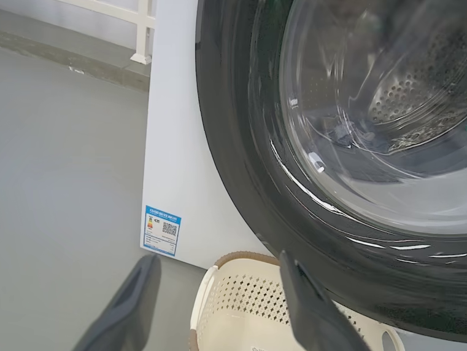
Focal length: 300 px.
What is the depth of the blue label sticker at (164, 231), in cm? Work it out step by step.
Physical size ≈ 6.6 cm
Edges: (143, 227), (178, 234)
Apparent size = √((178 - 143)² + (234 - 227)²) = 36 px
Depth = focal length × physical size / apparent size = 300 × 6.6 / 36 = 55.0 cm
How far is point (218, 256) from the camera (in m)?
0.548
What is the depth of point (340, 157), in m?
0.409
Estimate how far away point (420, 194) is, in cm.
40.8
